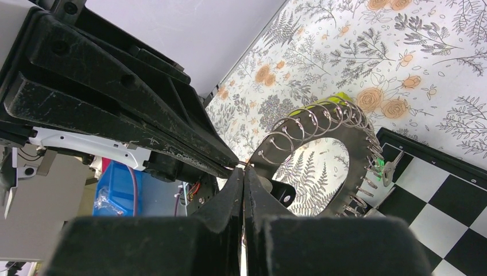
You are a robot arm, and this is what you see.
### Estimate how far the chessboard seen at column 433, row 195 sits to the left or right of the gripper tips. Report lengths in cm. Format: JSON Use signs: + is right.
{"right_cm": 18.7}

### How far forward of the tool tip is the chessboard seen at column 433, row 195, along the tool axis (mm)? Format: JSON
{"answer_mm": 33}

